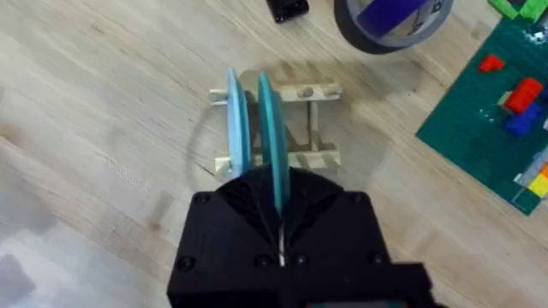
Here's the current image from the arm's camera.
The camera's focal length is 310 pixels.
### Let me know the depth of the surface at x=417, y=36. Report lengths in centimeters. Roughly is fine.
27 centimeters, roughly.

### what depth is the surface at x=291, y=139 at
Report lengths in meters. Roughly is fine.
Roughly 0.33 meters from the viewpoint.

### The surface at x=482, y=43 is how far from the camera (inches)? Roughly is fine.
Somewhere near 12 inches.

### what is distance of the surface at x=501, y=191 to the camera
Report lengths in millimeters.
Somewhere near 341 millimeters.

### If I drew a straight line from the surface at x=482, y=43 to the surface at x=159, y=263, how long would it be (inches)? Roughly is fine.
The distance is about 16 inches.

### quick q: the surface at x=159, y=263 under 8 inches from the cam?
No.

